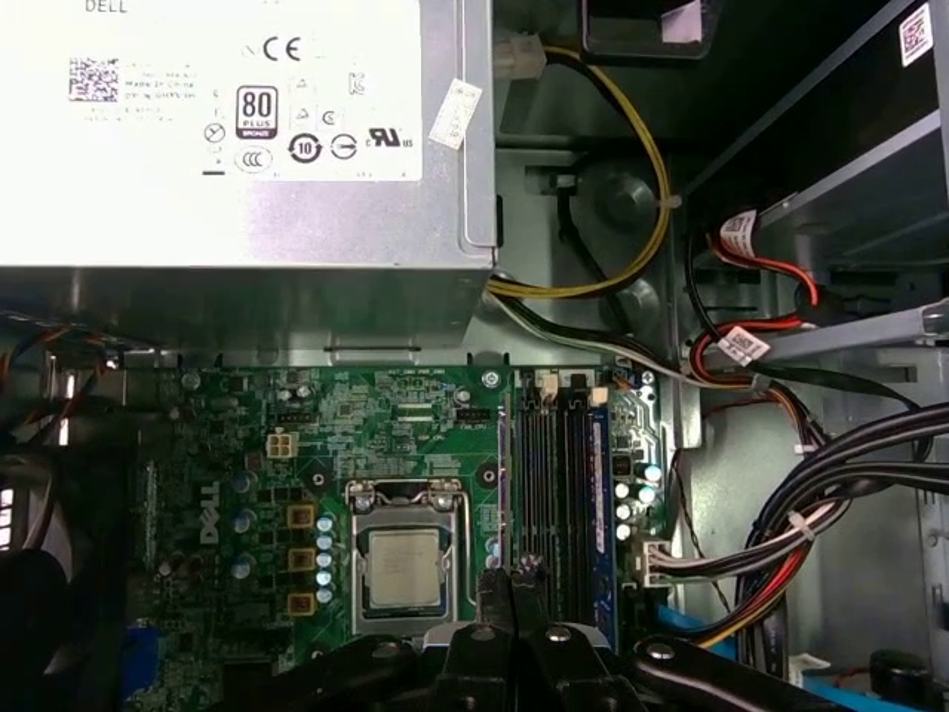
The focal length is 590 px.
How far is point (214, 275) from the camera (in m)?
0.13
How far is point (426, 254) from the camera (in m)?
0.13
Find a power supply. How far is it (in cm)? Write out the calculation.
Position in the image: (239, 134)
Edges: (11, 173), (493, 173)
Apparent size = 493 - 11 = 482 px
Physical size ≈ 10.0 cm
Depth = focal length · physical size / apparent size = 590 · 10.0 / 482 = 12.2 cm
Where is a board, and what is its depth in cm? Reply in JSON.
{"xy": [402, 417], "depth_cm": 26.2}
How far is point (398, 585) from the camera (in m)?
0.25
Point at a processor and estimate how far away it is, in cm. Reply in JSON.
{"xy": [404, 570], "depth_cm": 25.1}
